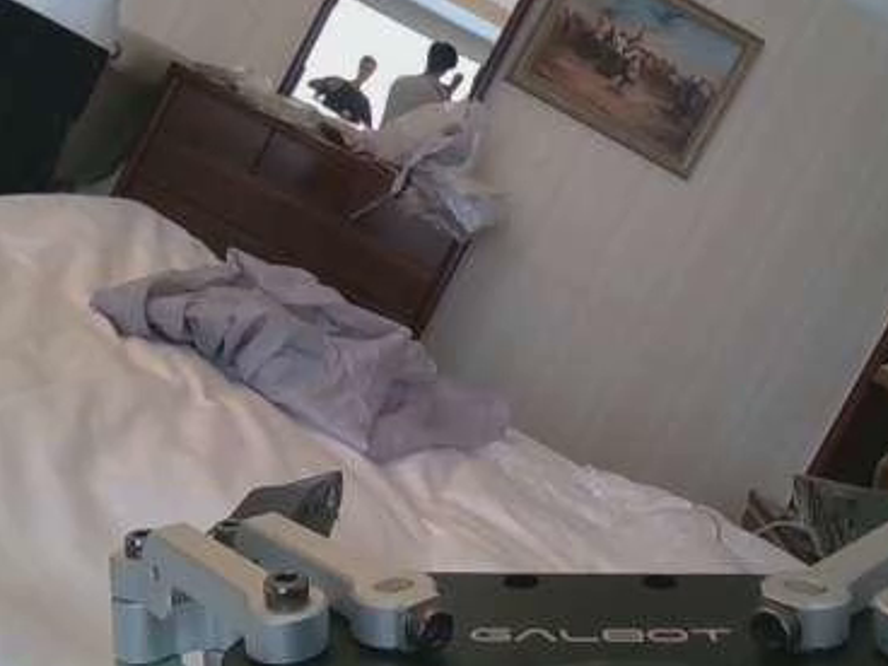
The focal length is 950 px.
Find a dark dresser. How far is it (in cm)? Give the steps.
Pixel: (256, 184)
Edges: (147, 133), (449, 278)
Size in pixels = √((449 − 147)² + (278 − 133)²) = 335 px
Actual size ≈ 111.9 cm
Depth = focal length × actual size / size in pixels = 950 × 111.9 / 335 = 317.3 cm
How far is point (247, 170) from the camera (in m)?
3.159
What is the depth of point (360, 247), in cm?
316.6
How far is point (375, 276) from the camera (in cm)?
317.2
